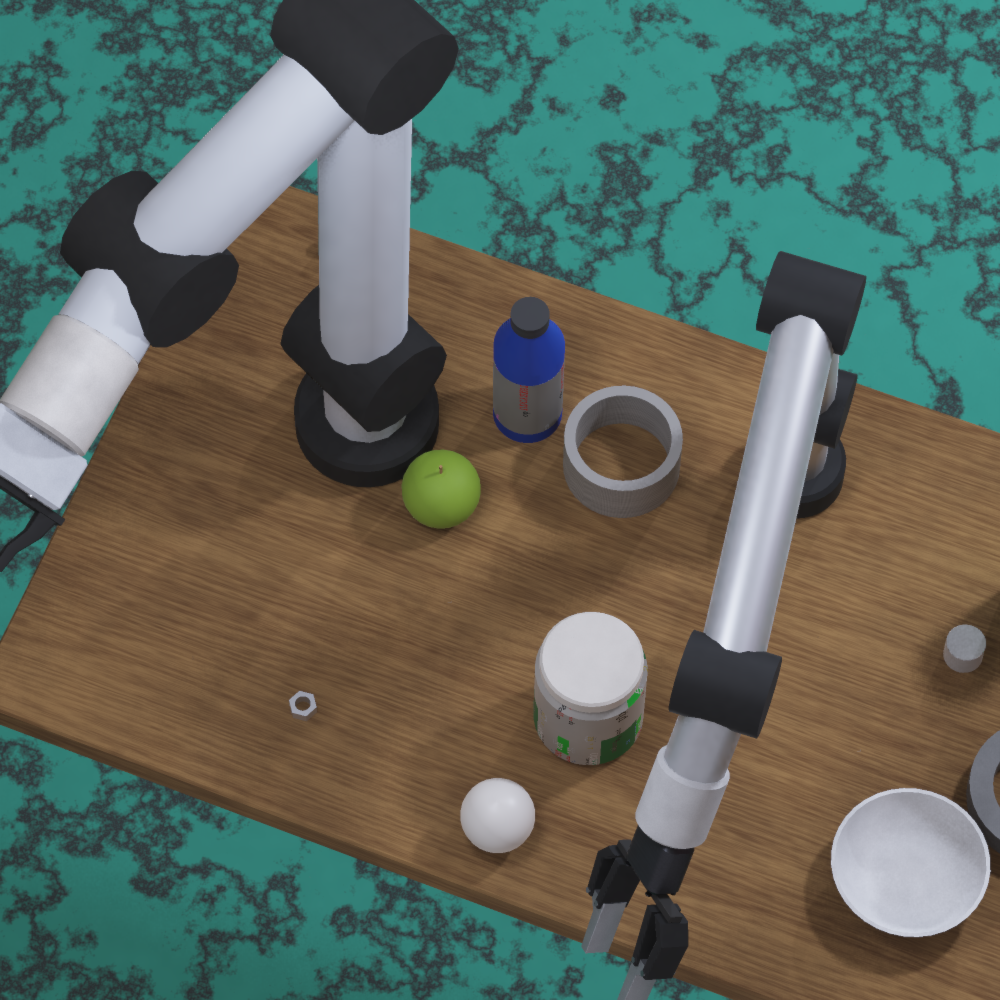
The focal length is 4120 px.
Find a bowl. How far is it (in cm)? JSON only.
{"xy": [910, 862], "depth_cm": 314.0}
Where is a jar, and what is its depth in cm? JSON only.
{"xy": [589, 688], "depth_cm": 308.6}
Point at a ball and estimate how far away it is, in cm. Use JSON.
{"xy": [497, 815], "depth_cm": 310.0}
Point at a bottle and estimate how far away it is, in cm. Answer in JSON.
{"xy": [528, 373], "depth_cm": 320.1}
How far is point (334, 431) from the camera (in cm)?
326.8
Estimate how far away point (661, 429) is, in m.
3.29
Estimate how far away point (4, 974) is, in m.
4.09
